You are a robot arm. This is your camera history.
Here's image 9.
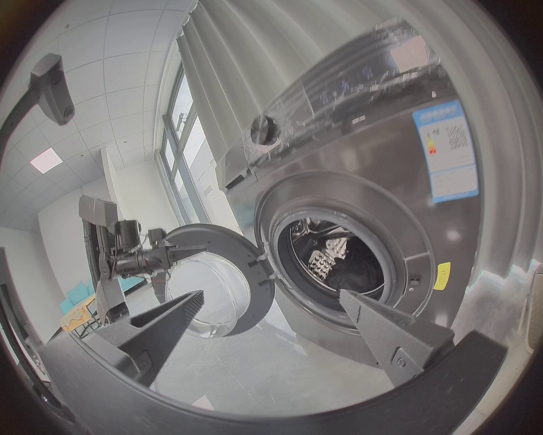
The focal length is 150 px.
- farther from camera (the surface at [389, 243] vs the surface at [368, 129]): The surface at [389, 243].
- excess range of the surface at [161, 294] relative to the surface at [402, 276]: 0.236 m.
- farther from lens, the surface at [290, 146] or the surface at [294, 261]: The surface at [294, 261].
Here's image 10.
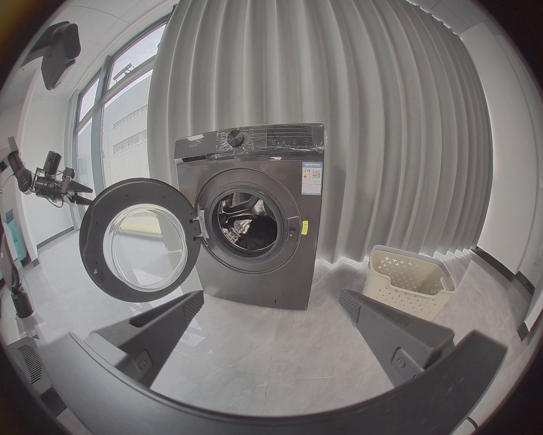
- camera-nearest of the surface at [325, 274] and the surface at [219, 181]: The surface at [219, 181].
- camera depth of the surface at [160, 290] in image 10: 0.439 m.
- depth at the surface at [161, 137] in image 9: 2.516 m.
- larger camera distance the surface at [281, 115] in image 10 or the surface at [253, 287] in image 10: The surface at [281, 115] in image 10.
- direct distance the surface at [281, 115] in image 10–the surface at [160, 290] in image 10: 1.066 m.
